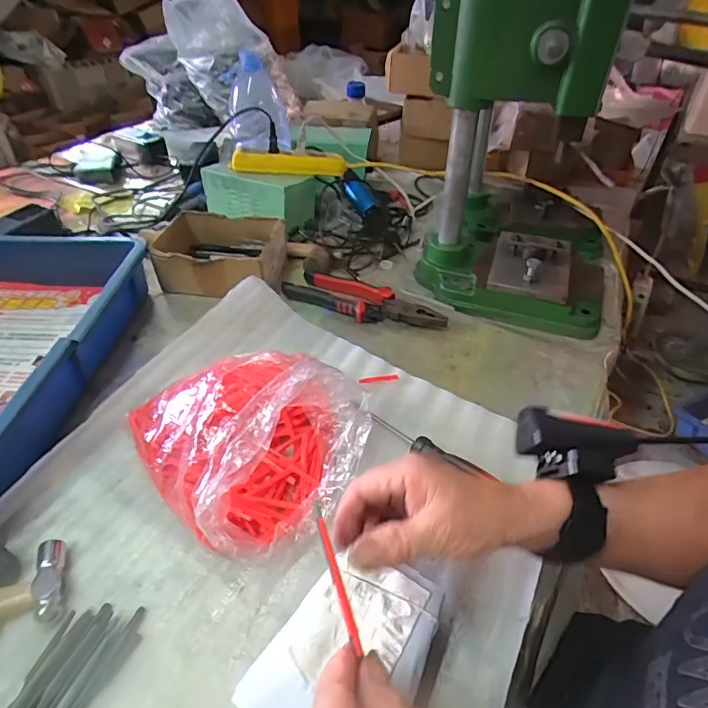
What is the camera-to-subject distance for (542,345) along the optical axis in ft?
1.922

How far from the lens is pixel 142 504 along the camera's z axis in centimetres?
42.6

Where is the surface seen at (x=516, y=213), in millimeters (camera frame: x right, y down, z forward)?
(271, -235, 788)

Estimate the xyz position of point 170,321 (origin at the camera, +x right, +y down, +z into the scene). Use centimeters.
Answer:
(-24.9, -4.4, 64.2)

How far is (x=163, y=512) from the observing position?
41.8 centimetres

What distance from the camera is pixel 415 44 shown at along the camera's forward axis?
106.4 centimetres

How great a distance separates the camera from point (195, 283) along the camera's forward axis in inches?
25.90

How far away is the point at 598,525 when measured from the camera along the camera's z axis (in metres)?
0.288

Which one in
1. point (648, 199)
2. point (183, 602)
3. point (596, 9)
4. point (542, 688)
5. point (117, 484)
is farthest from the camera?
point (648, 199)

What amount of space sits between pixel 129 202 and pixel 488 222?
0.669 m

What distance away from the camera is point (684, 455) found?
3.332ft

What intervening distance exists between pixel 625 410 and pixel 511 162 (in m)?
0.698

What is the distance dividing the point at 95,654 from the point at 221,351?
0.325 metres

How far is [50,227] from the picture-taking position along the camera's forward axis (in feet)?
2.565

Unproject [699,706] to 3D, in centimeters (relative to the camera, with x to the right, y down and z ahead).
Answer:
(14.0, 14.2, 19.1)

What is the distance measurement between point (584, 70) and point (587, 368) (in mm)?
334

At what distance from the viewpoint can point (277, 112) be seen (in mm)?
819

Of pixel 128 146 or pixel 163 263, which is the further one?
pixel 128 146

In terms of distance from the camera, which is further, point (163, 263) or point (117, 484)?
point (163, 263)

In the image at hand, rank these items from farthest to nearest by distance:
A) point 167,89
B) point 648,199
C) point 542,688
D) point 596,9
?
point 167,89 > point 648,199 > point 596,9 > point 542,688

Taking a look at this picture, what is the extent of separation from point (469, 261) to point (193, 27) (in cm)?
83.3

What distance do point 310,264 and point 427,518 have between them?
0.479 metres

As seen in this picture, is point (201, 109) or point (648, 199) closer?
point (648, 199)
